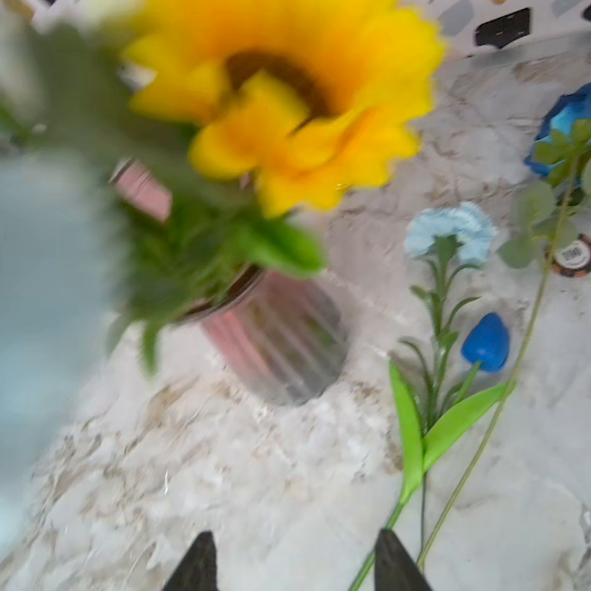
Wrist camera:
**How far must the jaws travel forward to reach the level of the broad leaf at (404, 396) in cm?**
20.8

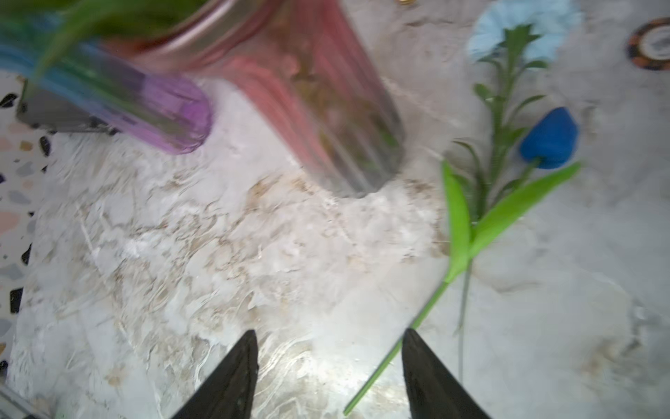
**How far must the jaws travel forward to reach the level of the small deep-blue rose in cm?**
11.9

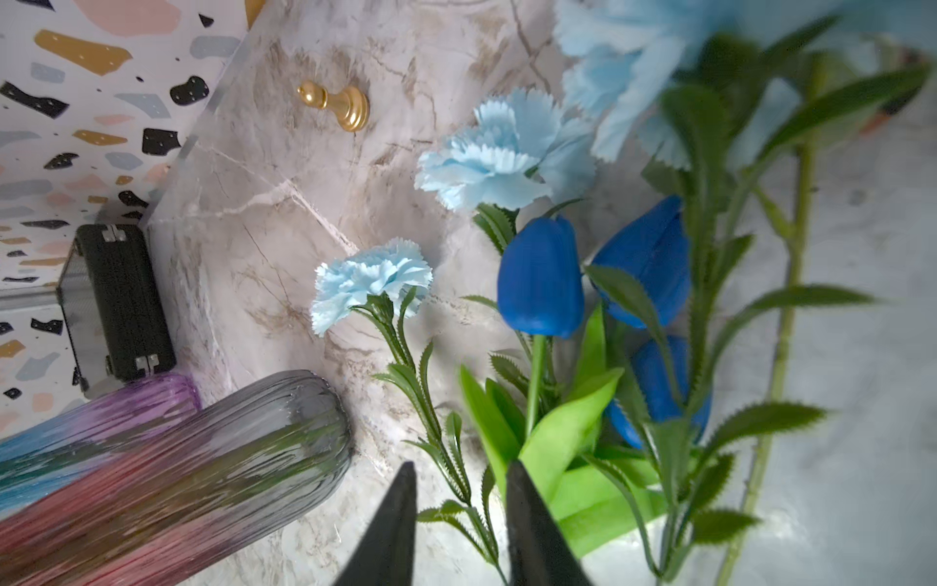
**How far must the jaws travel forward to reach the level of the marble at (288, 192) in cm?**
21.4

